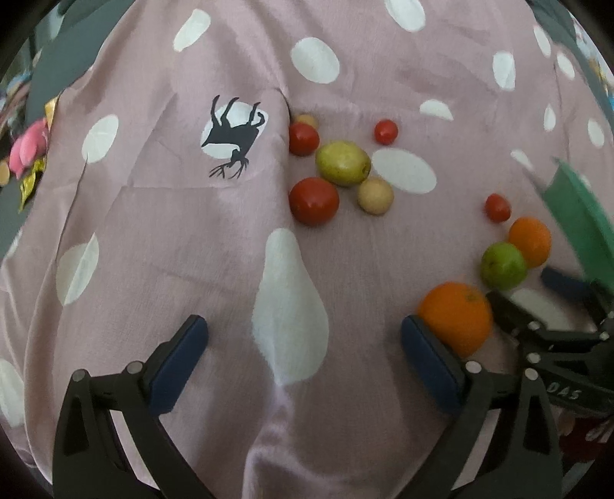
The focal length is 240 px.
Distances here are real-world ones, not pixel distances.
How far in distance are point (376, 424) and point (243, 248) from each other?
0.400ft

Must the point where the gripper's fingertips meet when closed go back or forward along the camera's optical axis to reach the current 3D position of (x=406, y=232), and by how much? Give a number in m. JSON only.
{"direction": "forward", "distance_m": 0.026}

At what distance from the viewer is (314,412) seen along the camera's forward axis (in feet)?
0.281

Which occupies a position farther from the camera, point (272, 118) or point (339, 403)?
point (272, 118)

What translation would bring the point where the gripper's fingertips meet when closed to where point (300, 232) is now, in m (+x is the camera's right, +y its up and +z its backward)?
(-0.004, 0.046, -0.016)

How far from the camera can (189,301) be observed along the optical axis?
0.117 metres

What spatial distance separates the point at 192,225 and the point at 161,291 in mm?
51

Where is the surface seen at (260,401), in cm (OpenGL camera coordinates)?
(-2.1, -6.9, -9.1)

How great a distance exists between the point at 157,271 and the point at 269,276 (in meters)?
0.078

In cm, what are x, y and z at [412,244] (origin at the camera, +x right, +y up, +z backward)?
(7.2, 0.5, -15.1)

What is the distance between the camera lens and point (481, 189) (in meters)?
0.197

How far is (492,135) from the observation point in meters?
0.279

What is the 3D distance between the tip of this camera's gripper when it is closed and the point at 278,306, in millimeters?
40

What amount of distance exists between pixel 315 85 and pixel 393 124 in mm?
100

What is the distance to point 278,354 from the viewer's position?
0.087 m

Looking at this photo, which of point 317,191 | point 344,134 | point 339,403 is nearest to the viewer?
point 339,403

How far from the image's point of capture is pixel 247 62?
0.643 ft

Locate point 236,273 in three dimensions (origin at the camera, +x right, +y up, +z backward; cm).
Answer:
(-4.0, -1.3, -13.0)

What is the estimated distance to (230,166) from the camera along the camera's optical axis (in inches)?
7.13

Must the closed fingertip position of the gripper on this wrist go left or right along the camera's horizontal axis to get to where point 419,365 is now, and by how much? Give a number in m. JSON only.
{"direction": "right", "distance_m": 0.050}

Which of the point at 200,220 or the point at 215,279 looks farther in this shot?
the point at 200,220

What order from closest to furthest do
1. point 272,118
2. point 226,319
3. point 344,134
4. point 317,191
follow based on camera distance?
point 226,319
point 317,191
point 272,118
point 344,134

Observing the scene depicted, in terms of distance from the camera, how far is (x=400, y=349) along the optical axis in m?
0.108

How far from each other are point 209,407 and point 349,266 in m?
0.108

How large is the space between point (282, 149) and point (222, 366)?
14.0 cm

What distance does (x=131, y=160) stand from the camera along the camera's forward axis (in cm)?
17.5

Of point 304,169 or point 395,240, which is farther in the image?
point 304,169
